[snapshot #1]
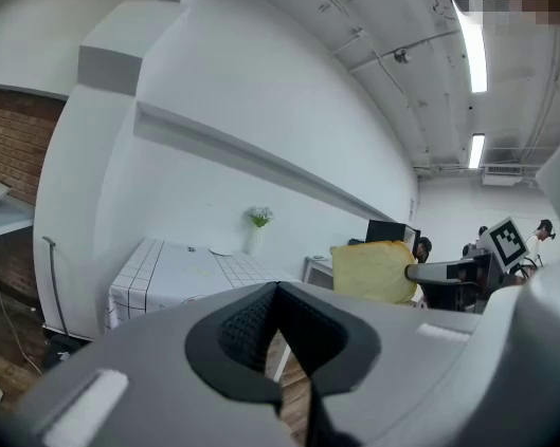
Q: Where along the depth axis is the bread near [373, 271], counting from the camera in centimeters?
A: 23.4 centimetres
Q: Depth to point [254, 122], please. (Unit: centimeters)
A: 90.2 centimetres
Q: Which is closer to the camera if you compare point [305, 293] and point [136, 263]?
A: Point [305, 293]
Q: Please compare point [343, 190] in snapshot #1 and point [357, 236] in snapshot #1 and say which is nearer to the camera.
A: Point [343, 190] in snapshot #1
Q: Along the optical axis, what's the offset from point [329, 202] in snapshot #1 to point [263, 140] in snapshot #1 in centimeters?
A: -69.0 centimetres
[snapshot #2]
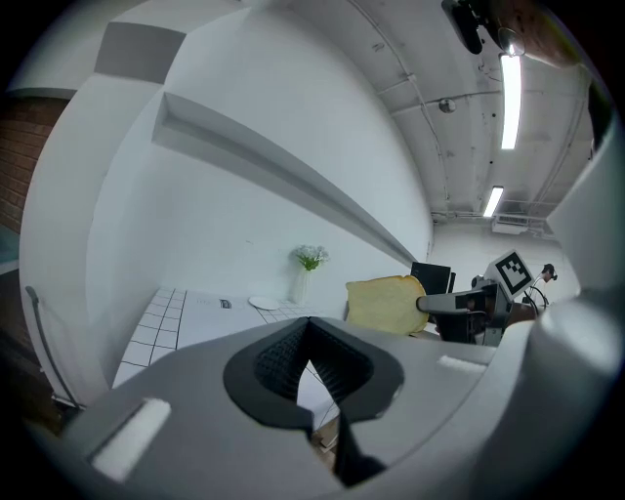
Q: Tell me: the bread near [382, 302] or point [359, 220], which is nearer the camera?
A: The bread near [382, 302]
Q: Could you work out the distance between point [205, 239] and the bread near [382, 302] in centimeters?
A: 68.0 centimetres
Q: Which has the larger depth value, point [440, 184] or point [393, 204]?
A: Point [440, 184]
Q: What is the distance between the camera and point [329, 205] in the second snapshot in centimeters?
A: 101.4 centimetres
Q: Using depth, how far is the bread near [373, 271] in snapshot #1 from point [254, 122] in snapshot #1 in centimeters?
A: 104.0 centimetres
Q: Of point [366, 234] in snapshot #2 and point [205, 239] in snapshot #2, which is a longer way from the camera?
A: Point [366, 234] in snapshot #2
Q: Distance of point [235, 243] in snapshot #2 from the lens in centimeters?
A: 64.7 centimetres
